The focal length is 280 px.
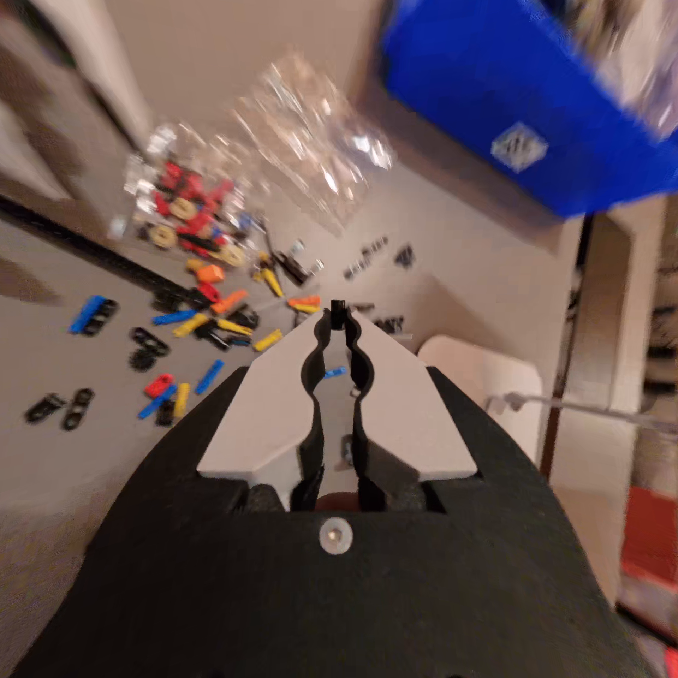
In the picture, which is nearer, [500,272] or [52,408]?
[52,408]

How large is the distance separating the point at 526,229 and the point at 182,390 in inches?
14.53

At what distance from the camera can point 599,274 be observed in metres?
0.365

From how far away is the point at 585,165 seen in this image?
26.3 cm

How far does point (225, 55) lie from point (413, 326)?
0.246 metres

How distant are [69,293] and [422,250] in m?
0.257

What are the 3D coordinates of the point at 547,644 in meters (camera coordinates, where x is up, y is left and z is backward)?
(-0.042, -0.028, -0.039)

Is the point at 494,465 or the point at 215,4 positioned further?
the point at 215,4

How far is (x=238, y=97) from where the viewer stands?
204 millimetres

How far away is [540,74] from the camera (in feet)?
0.666

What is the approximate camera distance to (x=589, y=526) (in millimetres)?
334

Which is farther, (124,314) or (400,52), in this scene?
(400,52)

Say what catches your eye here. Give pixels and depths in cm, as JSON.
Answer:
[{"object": "blue bin", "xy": [513, 110], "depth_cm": 23.5}]

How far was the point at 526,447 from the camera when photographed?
0.961 feet

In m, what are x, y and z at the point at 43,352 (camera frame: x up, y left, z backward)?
(-0.008, 0.163, -0.158)

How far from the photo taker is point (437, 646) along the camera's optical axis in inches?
1.52

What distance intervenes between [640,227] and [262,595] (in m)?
0.611

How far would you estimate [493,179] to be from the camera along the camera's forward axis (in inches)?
11.79
